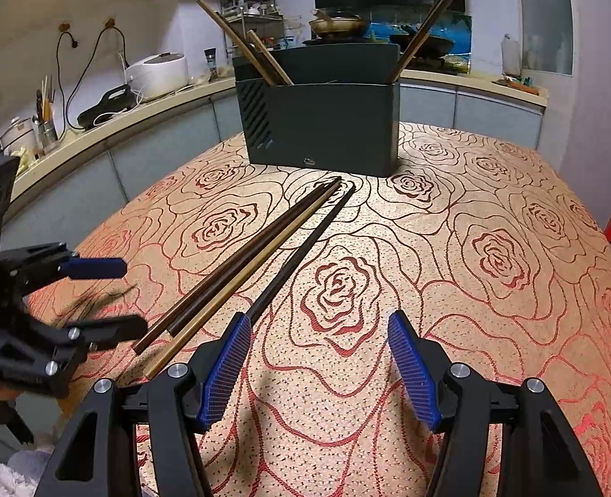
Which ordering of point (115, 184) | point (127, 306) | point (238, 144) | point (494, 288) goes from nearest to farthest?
point (494, 288)
point (127, 306)
point (238, 144)
point (115, 184)

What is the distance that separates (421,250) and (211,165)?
1.140ft

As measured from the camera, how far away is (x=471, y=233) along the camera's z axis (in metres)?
0.220

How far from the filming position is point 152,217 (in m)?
0.301

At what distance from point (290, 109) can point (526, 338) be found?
33.8 centimetres

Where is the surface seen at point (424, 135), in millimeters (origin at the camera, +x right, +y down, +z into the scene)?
(223, -215, 455)

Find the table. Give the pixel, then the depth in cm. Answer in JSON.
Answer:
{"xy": [500, 269], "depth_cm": 18.1}

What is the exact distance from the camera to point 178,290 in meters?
0.201

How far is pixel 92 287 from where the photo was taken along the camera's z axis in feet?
0.693

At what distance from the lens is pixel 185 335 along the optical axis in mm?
163

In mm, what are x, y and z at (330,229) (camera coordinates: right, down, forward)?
(22, -17, 244)

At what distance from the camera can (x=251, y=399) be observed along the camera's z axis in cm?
13.1

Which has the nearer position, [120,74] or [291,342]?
[291,342]

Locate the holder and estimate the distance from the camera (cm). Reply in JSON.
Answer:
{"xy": [322, 126], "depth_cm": 31.0}

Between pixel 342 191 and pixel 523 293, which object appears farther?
pixel 342 191

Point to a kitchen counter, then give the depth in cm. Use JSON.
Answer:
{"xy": [99, 131], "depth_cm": 51.4}

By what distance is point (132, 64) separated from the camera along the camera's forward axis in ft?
3.179

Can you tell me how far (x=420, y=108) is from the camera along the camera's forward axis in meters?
0.948

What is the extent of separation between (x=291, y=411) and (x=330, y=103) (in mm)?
300

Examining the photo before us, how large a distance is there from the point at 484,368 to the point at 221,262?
0.208 m
